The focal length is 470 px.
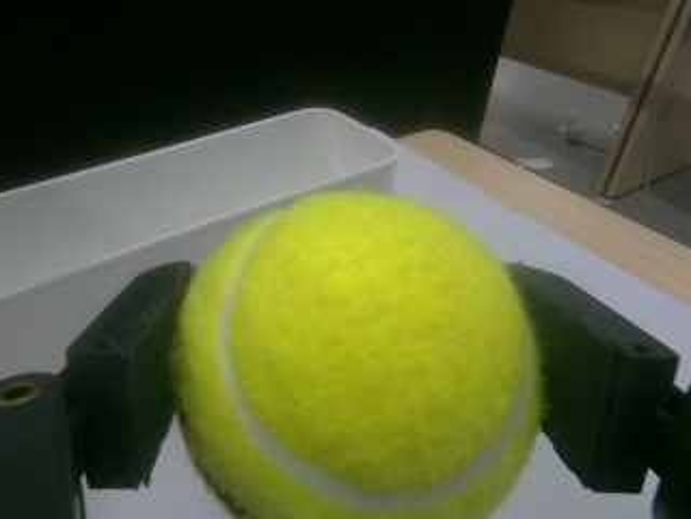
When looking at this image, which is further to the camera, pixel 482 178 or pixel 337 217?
pixel 482 178

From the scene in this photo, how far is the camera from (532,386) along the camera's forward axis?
0.081 metres

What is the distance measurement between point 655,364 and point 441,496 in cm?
3.5

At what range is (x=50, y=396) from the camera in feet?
0.187

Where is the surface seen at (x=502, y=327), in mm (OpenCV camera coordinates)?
(25, 11, 77)

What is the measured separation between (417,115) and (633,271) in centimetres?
121.7

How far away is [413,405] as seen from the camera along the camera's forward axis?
6.6 cm

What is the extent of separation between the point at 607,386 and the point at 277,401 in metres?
0.048

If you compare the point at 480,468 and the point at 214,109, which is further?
the point at 214,109

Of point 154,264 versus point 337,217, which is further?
point 154,264

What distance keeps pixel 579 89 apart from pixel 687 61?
1.141m

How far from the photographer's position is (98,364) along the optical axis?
60mm

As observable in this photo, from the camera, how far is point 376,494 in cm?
6.7

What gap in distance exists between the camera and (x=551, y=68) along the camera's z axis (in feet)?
5.551

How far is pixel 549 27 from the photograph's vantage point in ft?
5.356

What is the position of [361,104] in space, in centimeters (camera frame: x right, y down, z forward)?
(4.4, -44.9, 137.5)

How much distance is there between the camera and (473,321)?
7.4 centimetres

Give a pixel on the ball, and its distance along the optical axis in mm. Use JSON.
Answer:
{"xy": [357, 357], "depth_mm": 66}

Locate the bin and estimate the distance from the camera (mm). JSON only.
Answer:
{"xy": [113, 230], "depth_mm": 287}
